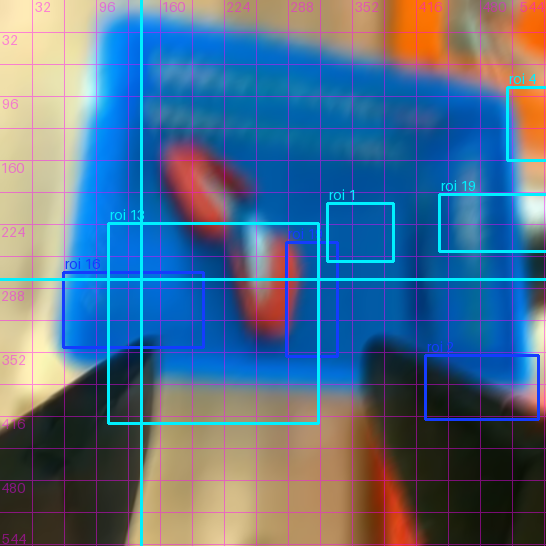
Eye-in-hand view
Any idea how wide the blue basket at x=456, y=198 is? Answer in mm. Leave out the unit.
152
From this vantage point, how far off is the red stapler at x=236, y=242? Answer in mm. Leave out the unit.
199
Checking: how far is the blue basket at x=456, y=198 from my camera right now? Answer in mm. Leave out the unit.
197
